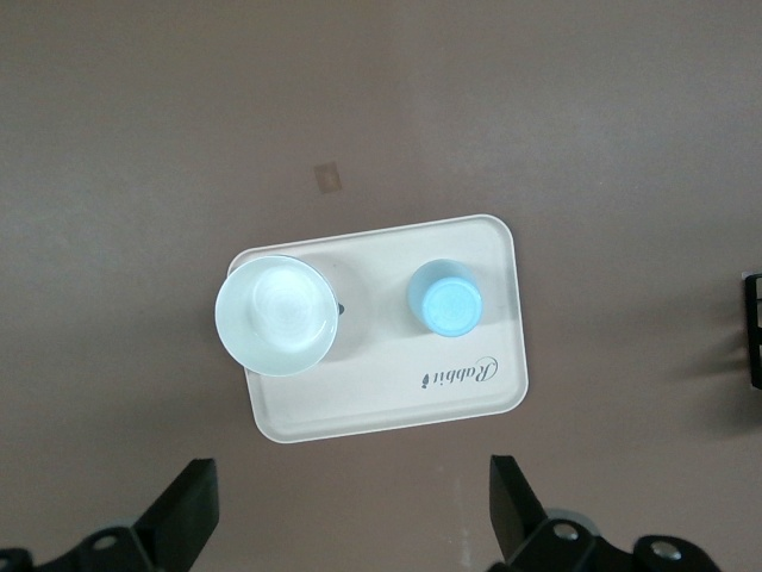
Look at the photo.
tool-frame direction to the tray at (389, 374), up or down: Down.
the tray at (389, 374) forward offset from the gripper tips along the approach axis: 0.345 m.
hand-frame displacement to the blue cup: Right: 0.063 m, up: 0.040 m and forward: 0.255 m.
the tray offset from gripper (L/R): Right: 0.015 m.
